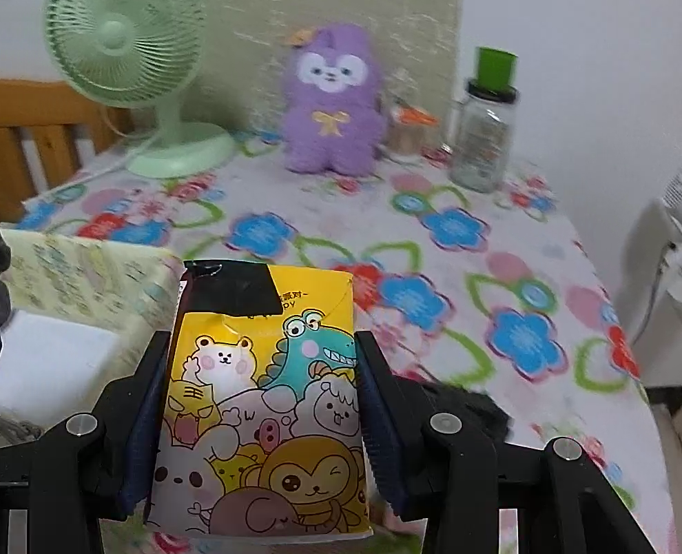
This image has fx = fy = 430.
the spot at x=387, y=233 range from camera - 18 inches
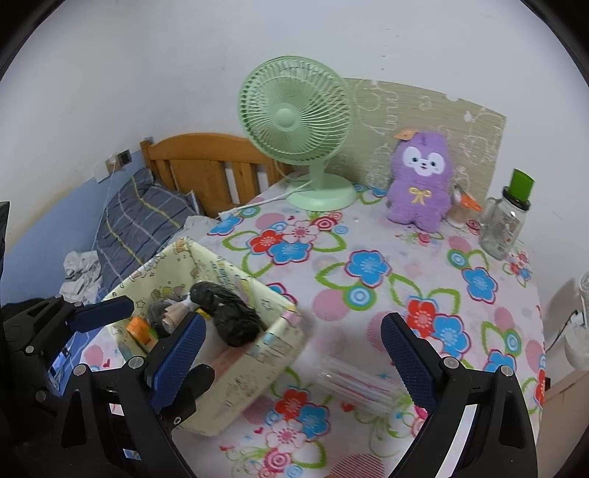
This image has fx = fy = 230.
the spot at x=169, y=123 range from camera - 32 inches
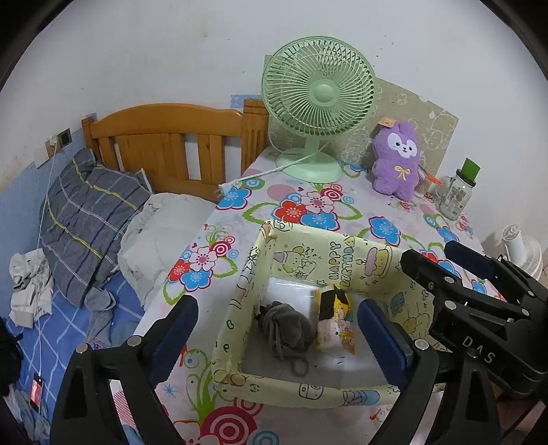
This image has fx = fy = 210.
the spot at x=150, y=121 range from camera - 23 inches
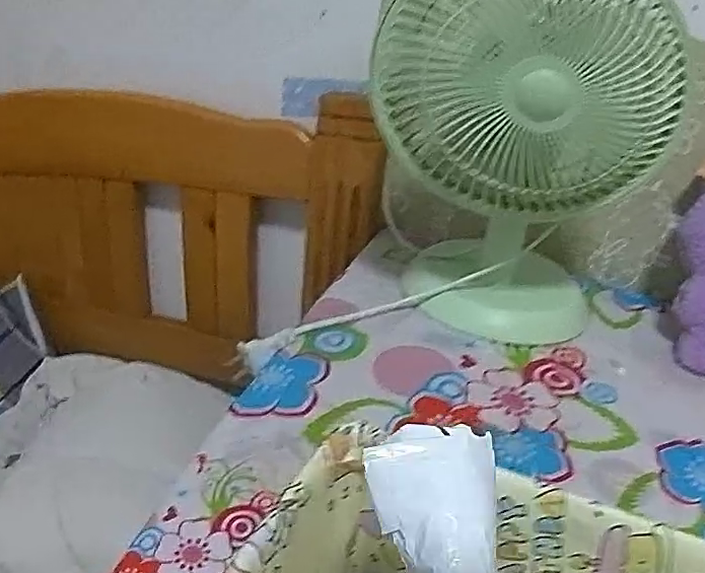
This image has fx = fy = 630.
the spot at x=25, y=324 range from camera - 32 inches
